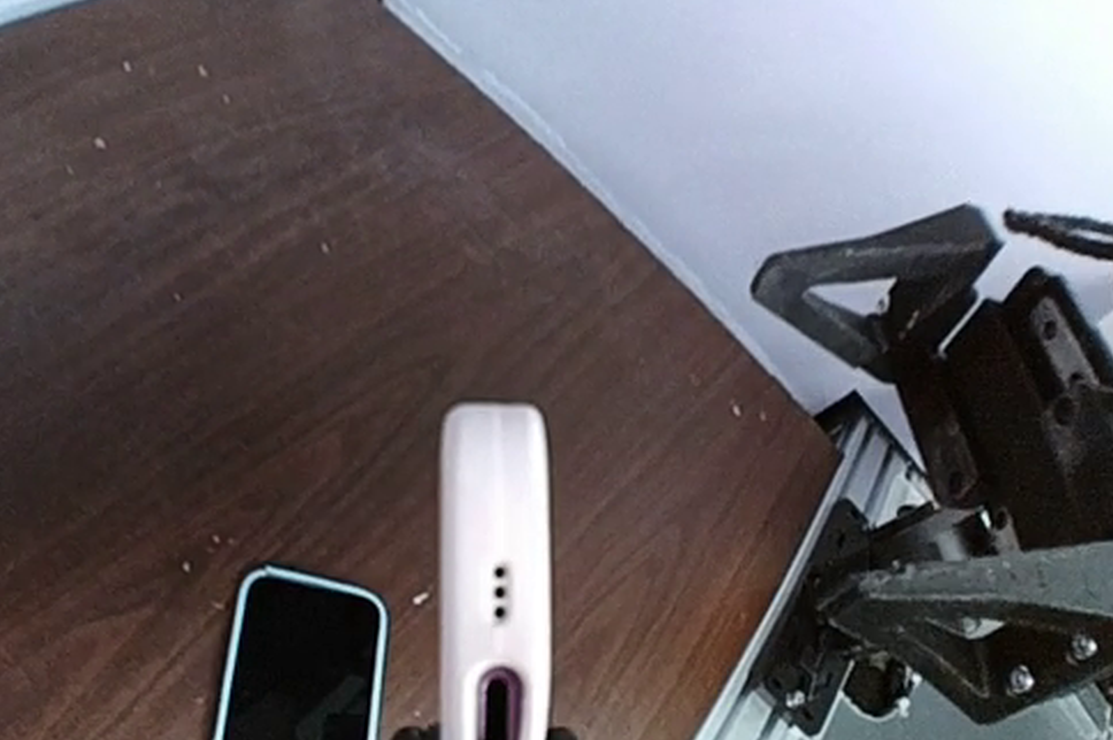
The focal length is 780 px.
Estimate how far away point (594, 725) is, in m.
0.402
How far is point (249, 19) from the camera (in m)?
0.595
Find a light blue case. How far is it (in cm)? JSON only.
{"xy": [263, 571], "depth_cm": 36.6}
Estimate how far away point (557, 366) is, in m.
0.530
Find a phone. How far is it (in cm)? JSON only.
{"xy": [493, 444], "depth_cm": 8.6}
